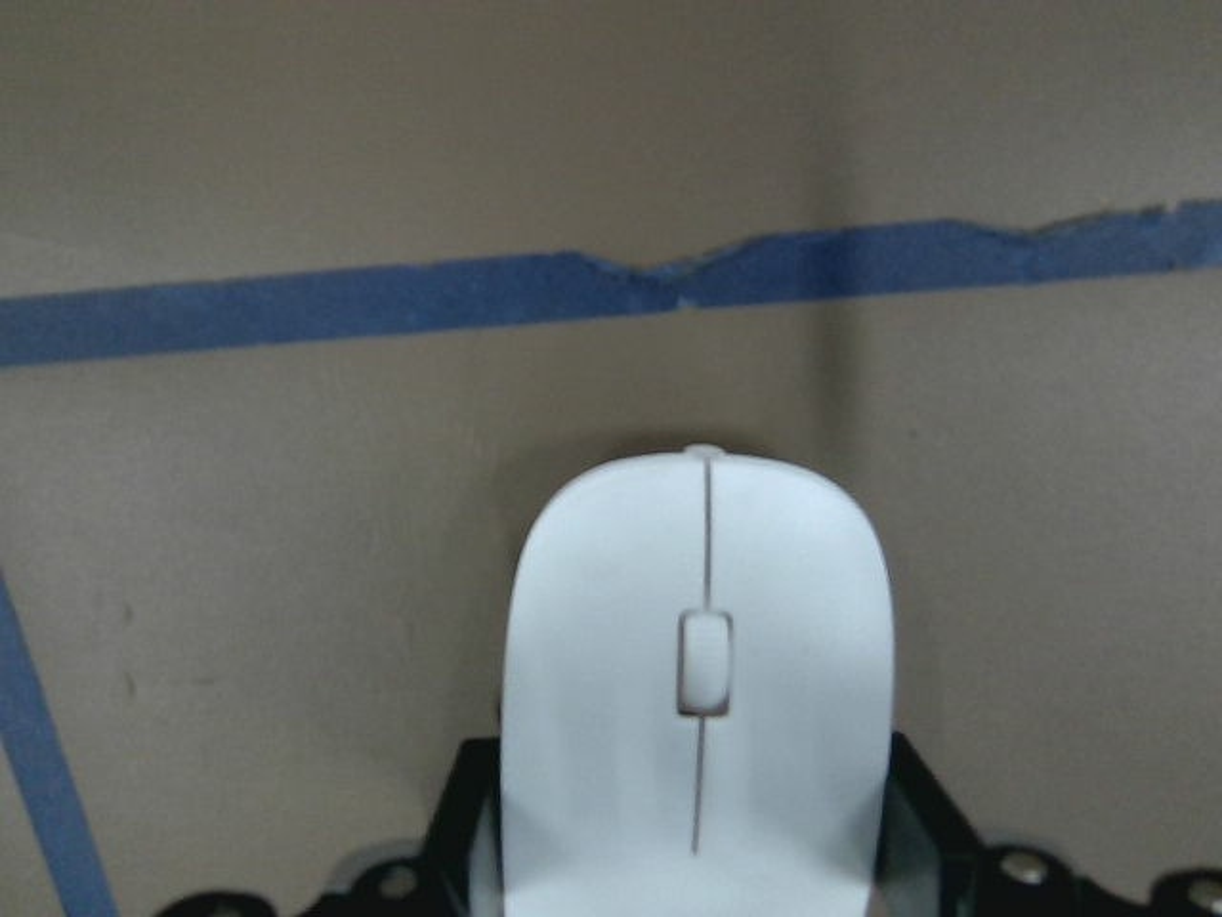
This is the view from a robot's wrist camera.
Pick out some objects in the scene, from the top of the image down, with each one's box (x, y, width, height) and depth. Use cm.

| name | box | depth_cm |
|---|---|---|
| blue tape strip | [0, 201, 1222, 166] | 13.0 |
| blue tape strip | [0, 579, 118, 338] | 15.6 |

